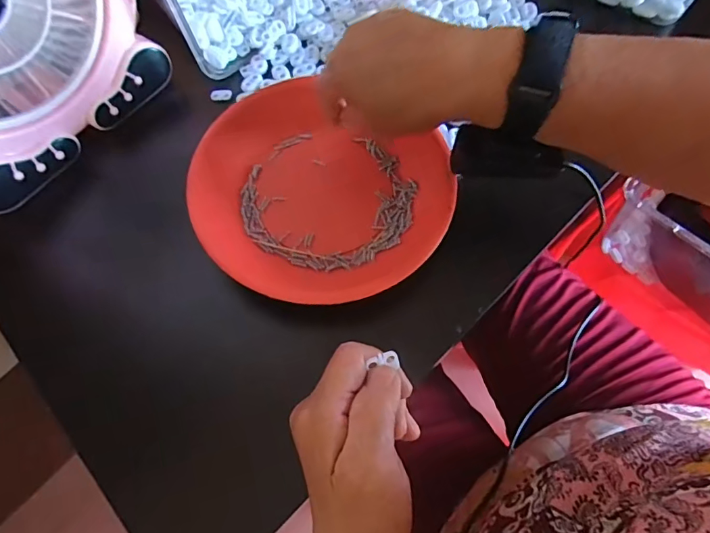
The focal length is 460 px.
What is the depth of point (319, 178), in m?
0.336
